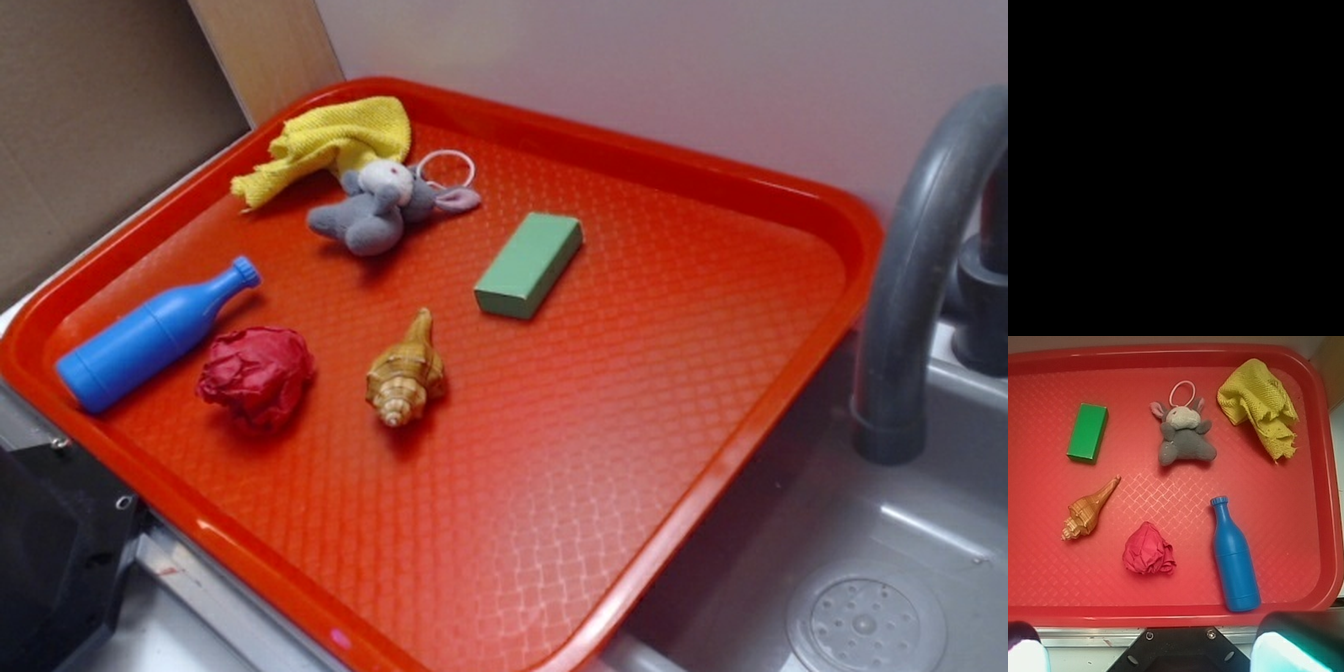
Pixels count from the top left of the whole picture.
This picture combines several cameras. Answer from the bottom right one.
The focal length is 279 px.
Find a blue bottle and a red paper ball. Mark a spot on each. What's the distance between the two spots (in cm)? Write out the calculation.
Blue bottle: at (1234, 557), depth ≈ 26.5 cm
Red paper ball: at (1149, 549), depth ≈ 27.3 cm
Gap across the image ≈ 8.1 cm
Depth gap = 27.3 - 26.5 = 0.8 cm
Distance = √(gap across the image² + depth gap²) = √(8.1² + 0.8²) = 8.1 cm
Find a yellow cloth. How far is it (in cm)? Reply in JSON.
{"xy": [1260, 404], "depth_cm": 27.1}
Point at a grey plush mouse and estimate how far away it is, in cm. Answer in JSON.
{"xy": [1185, 433], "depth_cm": 27.2}
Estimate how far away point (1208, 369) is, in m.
0.312
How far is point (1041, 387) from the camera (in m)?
0.323
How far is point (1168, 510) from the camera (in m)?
0.299
